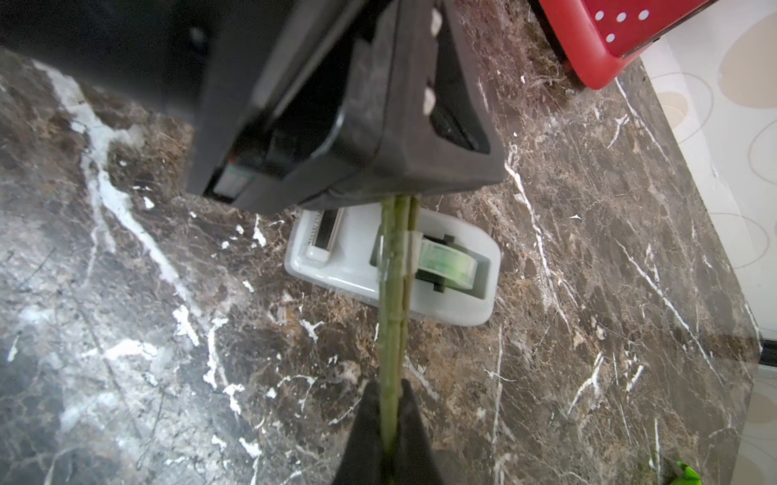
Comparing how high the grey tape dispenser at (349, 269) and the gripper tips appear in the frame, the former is higher.
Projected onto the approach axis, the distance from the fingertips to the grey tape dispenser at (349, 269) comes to 0.056m.
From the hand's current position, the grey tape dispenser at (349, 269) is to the left.
